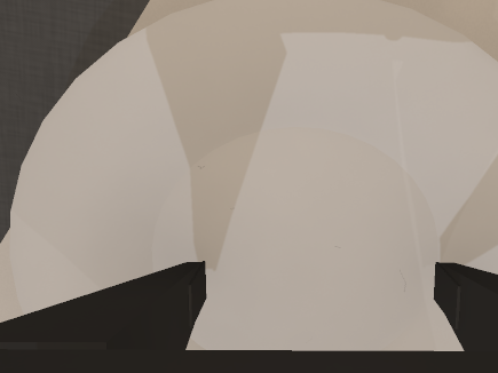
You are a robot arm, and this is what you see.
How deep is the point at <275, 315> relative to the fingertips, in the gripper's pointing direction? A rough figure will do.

Roughly 1 cm

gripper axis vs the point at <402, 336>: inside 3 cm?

No

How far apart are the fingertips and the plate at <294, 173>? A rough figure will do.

Roughly 4 cm

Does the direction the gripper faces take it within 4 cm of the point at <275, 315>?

Yes

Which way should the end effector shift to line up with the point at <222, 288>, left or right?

Left

